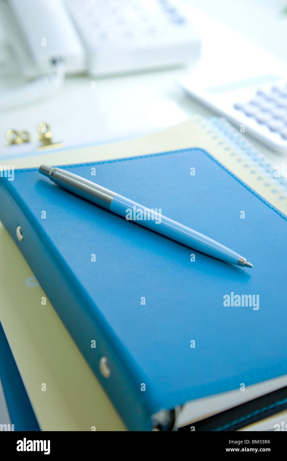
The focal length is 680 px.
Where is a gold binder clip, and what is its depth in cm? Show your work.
Location: (46, 138)
Endpoints: (39, 123), (53, 148)
Apparent size = sqrt((53 - 39)^2 + (148 - 123)^2) = 29 px
Real size: about 2.1 cm
Distance from the camera = focal length * real size / apparent size = 680 * 2.1 / 29 = 49.2 cm
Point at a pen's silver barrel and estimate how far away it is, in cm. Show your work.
Location: (79, 186)
Endpoints: (39, 166), (111, 200)
Apparent size = sqrt((111 - 39)^2 + (200 - 166)^2) = 80 px
Real size: about 4.6 cm
Distance from the camera = focal length * real size / apparent size = 680 * 4.6 / 80 = 39.1 cm
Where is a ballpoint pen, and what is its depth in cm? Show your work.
Location: (142, 215)
Endpoints: (38, 168), (252, 266)
Apparent size = sqrt((252 - 38)^2 + (266 - 168)^2) = 235 px
Real size: about 12.9 cm
Distance from the camera = focal length * real size / apparent size = 680 * 12.9 / 235 = 37.3 cm
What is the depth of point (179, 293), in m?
0.334
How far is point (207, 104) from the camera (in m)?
0.558
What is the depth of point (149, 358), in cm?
30.4
